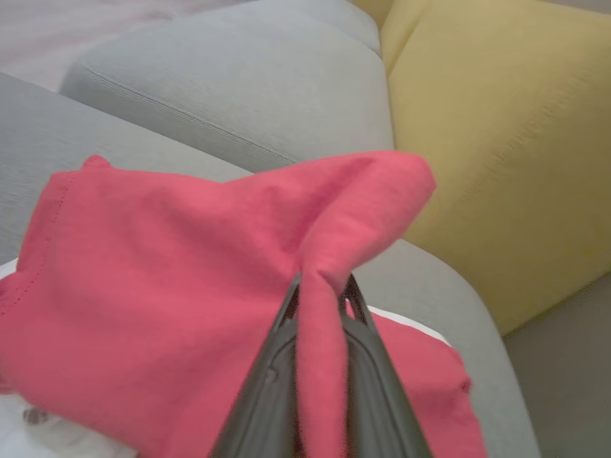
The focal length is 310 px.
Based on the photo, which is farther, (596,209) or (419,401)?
(596,209)

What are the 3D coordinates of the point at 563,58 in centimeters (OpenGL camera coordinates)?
(30.5, 20.2, -36.0)

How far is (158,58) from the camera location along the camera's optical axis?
20.14 inches

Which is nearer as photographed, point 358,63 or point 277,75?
point 277,75

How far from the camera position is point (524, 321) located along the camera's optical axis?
53.9 cm

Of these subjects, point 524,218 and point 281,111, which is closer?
point 524,218

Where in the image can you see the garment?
(167, 254)

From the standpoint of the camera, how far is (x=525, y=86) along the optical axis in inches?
15.32

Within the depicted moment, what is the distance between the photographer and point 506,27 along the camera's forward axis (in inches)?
21.00

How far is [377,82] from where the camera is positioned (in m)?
1.015

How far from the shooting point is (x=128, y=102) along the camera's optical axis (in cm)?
45.4

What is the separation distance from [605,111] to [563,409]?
1.464 ft

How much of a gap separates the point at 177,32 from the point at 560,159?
0.665 metres

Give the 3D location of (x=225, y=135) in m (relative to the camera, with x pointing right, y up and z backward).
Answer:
(-0.115, 0.135, -0.471)

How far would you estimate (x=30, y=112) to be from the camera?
29.3 cm

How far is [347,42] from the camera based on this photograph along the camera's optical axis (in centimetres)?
120.7

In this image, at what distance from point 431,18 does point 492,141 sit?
96.5cm

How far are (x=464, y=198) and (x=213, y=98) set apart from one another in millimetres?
398
